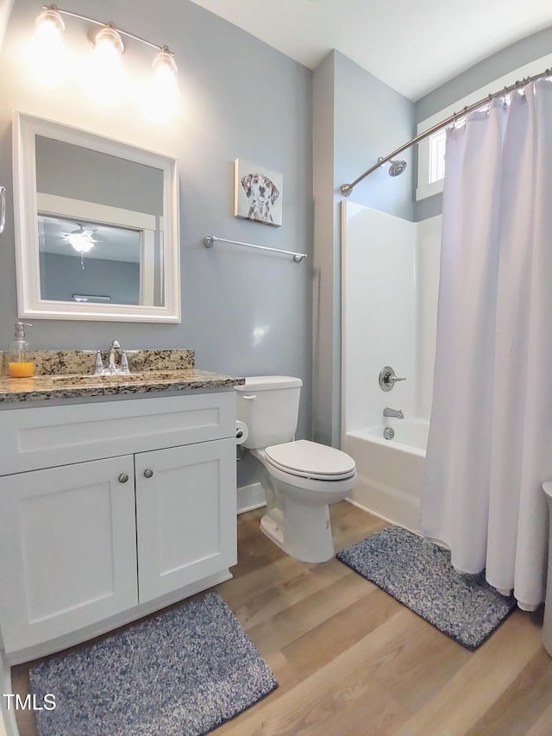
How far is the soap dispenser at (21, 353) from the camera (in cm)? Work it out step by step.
Edge pixels: (20, 321), (20, 378)
Real size ≈ 21.0 cm
Apparent size = 378 - 321 = 57 px
Focal length ≈ 350 px
Depth = focal length * real size / apparent size = 350 * 21.0 / 57 = 128.9 cm
